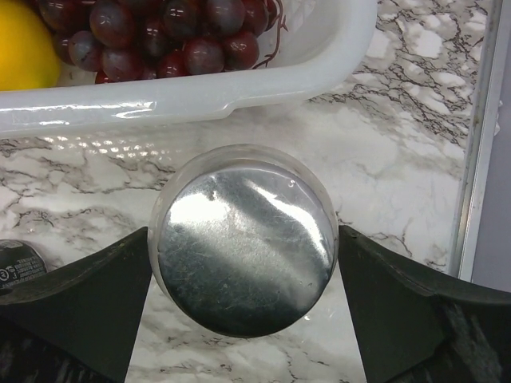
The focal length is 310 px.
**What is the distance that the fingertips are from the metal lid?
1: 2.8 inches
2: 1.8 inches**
2

